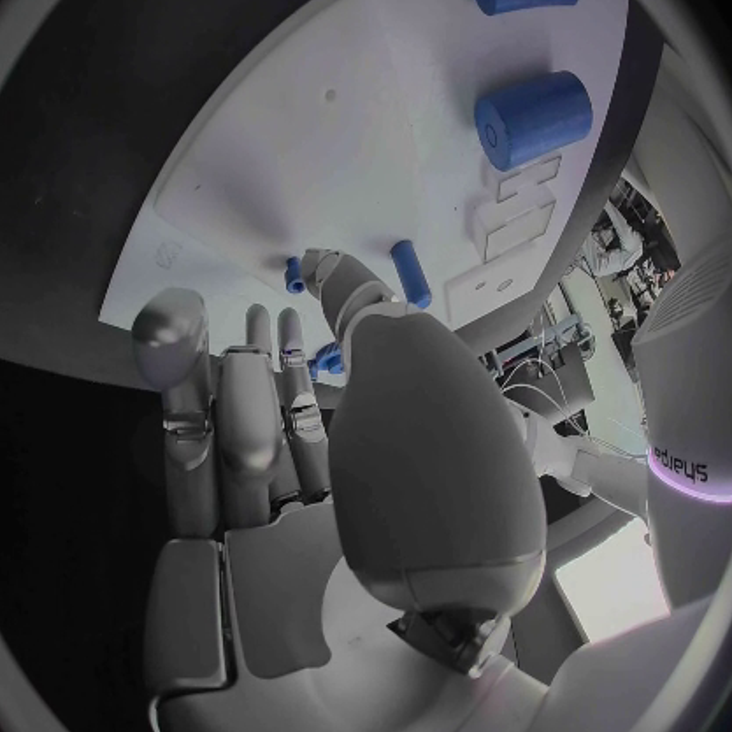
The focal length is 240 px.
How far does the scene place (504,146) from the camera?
8.1 centimetres

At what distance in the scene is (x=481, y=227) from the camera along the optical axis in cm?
15.4

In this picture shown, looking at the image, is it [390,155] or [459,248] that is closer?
[390,155]

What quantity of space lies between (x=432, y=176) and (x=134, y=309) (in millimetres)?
204

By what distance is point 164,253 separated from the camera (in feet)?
0.305

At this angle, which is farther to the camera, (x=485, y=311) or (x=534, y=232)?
(x=485, y=311)

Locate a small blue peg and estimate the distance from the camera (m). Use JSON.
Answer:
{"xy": [327, 362], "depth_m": 0.283}

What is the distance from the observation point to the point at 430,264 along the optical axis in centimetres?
19.5

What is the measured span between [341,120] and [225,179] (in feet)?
0.159

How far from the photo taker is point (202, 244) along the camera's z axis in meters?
0.102

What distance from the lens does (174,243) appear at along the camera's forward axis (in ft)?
0.301

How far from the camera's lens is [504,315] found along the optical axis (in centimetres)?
42.5

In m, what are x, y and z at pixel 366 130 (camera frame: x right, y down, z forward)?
(0.002, -0.076, 0.078)

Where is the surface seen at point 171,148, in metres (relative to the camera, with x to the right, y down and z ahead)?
(-0.082, -0.076, 0.063)

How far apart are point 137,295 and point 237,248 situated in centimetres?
8.1

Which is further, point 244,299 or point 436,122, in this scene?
point 244,299

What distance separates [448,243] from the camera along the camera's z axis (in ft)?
0.586

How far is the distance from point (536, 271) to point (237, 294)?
0.368 metres
